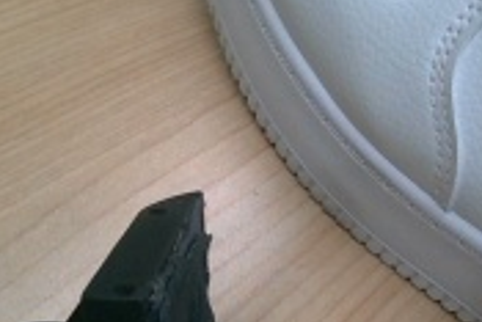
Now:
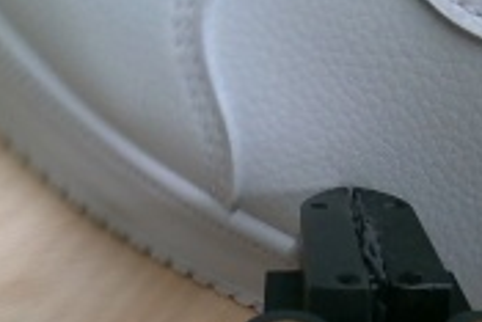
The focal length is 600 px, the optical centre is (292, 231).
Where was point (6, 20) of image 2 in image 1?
[290, 66]
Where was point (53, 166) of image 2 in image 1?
[301, 177]
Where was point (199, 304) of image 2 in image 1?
[401, 298]
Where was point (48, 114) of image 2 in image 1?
[308, 137]
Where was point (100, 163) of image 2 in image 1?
[342, 177]
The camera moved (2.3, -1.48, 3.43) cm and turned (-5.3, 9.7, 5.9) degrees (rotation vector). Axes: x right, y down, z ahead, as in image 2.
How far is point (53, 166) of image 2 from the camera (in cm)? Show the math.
In image 1: (301, 177)
Lens distortion: small
Without the rotation = (301, 177) rotated by (5.3, -9.7, -5.9) degrees = (190, 124)
Disparity in x = 190 - 53 = 137 px
Pixels from centre = 190 - 292 = -102 px
Depth = (focal length * move right - pixels from centre * move ahead) / disparity = (600 * 2.3 - (-102) * 3.43) / 137 = (1380 - (-349.86)) / 137 = 1729.86 / 137 = 12.6 cm
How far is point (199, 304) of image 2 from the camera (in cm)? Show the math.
In image 1: (401, 298)
Lens distortion: small
Without the rotation = (401, 298) rotated by (5.3, -9.7, -5.9) degrees = (301, 235)
Disparity in x = 301 - 199 = 102 px
Pixels from centre = 301 - 292 = 9 px
Depth = (focal length * move right - pixels from centre * move ahead) / disparity = (600 * 2.3 - 9 * 3.43) / 102 = (1380 - 30.87) / 102 = 1349.13 / 102 = 13.2 cm
